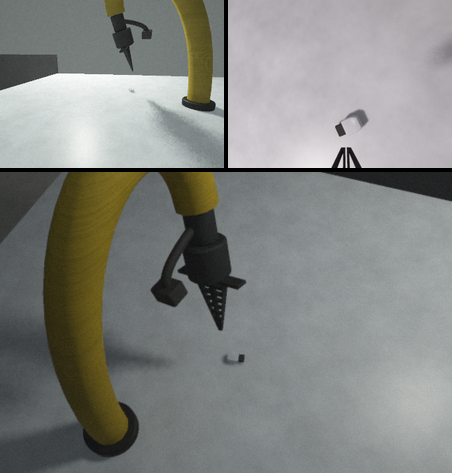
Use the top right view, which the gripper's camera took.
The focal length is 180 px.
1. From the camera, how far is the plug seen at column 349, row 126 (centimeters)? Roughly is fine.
21
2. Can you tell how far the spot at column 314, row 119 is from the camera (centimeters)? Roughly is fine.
24
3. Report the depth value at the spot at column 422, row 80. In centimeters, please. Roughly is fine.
19
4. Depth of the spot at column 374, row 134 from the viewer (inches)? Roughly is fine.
8
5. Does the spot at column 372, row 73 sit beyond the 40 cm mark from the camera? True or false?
false
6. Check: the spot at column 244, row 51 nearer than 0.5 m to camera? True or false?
true
